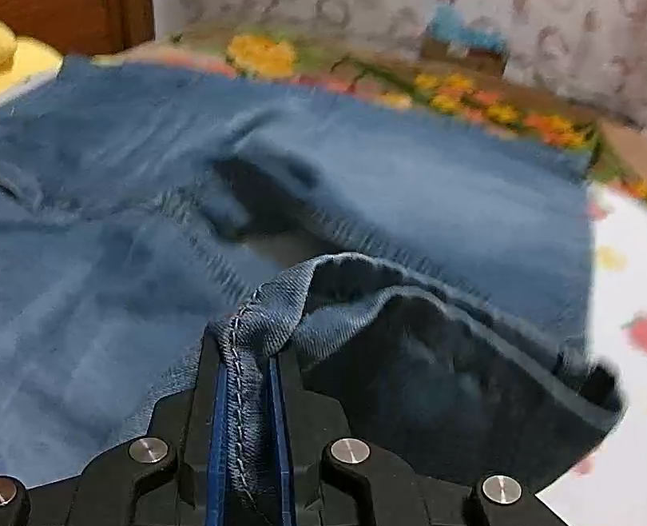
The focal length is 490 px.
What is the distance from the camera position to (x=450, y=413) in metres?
0.130

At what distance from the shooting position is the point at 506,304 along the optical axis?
20.9 cm

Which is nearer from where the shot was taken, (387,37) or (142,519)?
(142,519)

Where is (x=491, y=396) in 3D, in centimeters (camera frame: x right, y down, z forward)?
(4.6, 3.6, 12.9)

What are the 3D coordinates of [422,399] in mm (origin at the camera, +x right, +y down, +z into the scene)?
(27, 36, 130)

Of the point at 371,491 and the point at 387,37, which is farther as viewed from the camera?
the point at 387,37

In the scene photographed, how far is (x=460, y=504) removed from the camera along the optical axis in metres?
0.073

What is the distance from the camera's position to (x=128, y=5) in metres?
1.249

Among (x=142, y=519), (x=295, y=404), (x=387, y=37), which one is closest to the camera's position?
(x=142, y=519)

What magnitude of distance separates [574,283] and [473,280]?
59mm

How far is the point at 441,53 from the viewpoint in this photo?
1.841m

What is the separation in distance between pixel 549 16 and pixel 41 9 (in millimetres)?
1721

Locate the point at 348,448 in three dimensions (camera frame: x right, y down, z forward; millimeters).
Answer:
(5, 30, 78)

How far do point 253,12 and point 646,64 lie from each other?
1.634 metres

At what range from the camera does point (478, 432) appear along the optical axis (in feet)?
0.429

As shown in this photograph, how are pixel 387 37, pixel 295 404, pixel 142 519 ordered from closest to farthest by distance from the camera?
1. pixel 142 519
2. pixel 295 404
3. pixel 387 37

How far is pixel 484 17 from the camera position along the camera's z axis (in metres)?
1.730

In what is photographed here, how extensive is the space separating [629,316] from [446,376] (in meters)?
0.144

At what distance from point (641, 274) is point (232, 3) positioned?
2085 mm

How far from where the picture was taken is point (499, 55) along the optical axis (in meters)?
1.782

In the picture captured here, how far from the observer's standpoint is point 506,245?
24.1cm
